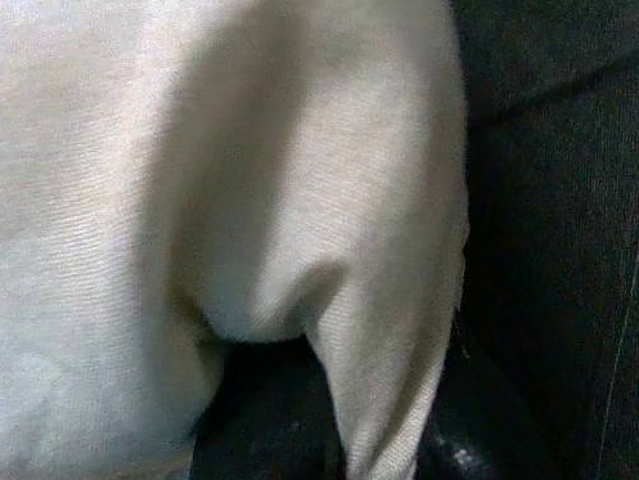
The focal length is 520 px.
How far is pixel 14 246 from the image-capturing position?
0.054 m

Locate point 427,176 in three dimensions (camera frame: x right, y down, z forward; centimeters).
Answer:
(1.2, -0.7, 5.9)

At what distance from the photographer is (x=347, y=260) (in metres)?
0.055

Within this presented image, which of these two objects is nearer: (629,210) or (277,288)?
(277,288)

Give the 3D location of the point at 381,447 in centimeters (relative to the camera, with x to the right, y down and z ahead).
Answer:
(0.7, 2.4, 6.0)

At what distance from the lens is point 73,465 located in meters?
0.065

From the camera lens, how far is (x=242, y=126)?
56 millimetres

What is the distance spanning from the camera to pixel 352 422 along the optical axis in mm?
59

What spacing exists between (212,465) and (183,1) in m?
0.051

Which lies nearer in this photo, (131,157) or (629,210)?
(131,157)

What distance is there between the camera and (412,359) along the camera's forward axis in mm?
59

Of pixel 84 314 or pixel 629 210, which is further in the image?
pixel 629 210

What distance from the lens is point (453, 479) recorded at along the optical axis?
2.25 inches

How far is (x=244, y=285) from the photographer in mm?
58

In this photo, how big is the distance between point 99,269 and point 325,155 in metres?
0.027

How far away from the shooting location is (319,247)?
5.5 cm

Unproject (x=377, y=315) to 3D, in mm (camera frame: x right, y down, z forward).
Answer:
(6, 8, 56)

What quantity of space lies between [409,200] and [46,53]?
0.140 ft

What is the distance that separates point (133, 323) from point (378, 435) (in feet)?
0.098
